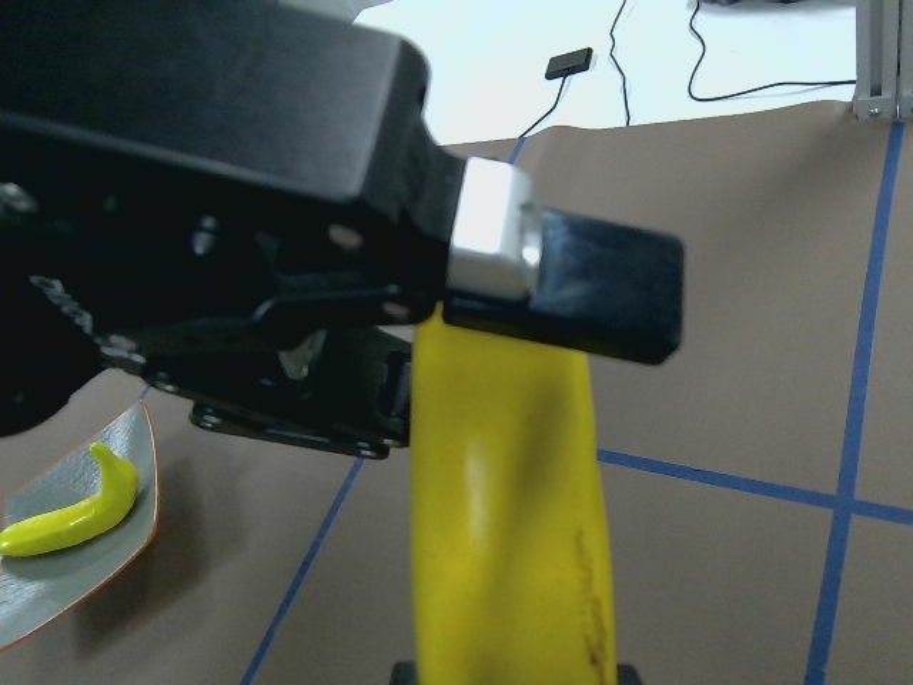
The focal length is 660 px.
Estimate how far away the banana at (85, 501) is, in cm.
72.8
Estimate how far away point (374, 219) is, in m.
0.087
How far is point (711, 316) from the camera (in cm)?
55.5
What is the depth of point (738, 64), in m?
0.883
